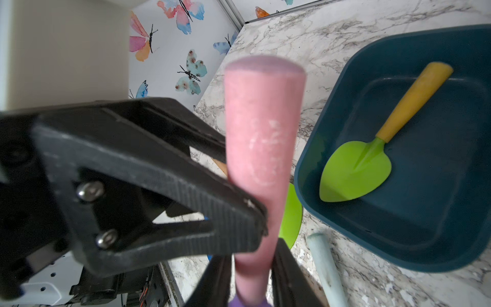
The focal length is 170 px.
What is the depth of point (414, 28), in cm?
27.8
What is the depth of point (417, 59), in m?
0.228
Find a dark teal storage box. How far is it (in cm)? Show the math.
Pixel: (422, 221)
Opposite edges: (392, 36), (392, 262)
Span in pixels = 262 − 36 = 226 px
True span ≈ 24.9 cm
Depth = focal length × true span / span in pixels = 170 × 24.9 / 226 = 18.7 cm
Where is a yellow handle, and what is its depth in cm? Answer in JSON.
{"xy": [437, 72], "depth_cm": 20.4}
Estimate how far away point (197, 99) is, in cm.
68.9
